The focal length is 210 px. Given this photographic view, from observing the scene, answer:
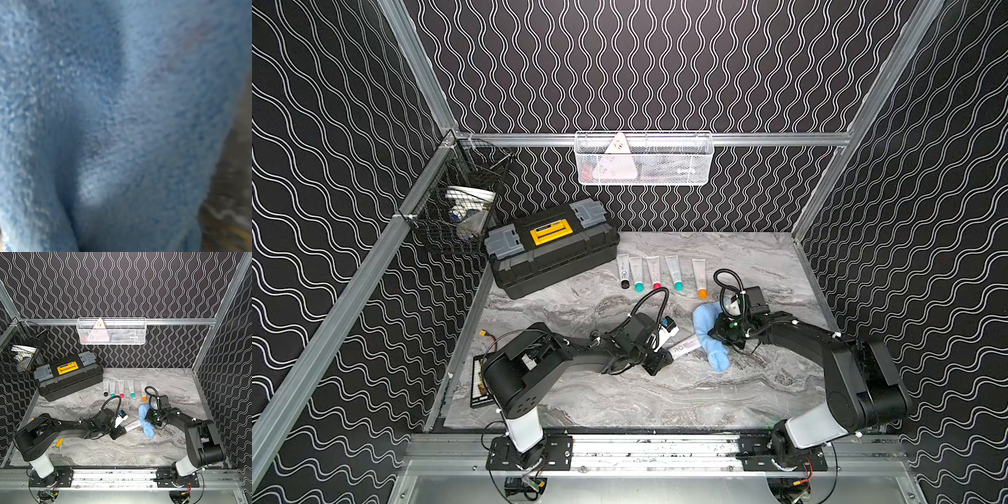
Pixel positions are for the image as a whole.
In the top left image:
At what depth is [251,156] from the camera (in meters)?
0.083

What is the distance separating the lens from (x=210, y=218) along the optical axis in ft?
0.293

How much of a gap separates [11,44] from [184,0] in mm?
51

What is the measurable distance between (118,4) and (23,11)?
1.09 inches

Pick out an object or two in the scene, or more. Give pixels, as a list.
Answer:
- fluffy blue cloth (78, 103)

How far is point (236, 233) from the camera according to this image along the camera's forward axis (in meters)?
0.088

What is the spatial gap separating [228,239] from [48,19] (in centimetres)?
9.5

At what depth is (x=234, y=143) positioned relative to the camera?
0.083 metres

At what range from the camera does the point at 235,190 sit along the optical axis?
86 mm

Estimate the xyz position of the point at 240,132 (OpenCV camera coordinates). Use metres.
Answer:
(0.035, 0.002, 0.082)

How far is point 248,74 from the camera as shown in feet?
0.258

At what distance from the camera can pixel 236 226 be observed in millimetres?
88

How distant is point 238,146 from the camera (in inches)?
3.27

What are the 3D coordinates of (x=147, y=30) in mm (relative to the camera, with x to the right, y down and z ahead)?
(5, -26, 68)
